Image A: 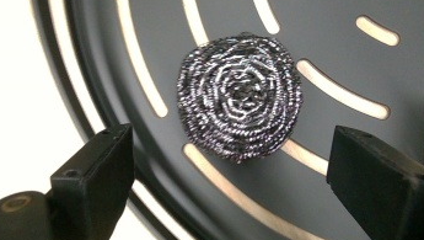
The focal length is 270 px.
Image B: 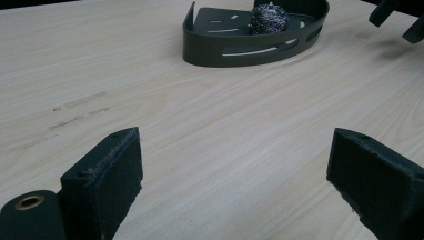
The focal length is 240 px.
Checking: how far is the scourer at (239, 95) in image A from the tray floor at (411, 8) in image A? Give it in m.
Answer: 0.115
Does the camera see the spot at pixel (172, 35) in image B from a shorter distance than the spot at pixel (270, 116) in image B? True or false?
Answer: False
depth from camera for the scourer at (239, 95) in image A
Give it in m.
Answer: 0.117
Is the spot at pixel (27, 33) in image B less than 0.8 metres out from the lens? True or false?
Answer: True
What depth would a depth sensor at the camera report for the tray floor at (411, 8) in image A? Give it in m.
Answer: 0.149
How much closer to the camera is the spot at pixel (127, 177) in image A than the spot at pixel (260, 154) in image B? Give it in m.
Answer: 0.120
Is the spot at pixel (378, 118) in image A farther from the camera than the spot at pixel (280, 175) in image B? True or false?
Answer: False
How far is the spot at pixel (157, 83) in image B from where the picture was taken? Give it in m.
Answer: 0.276
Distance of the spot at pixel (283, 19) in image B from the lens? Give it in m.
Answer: 0.355
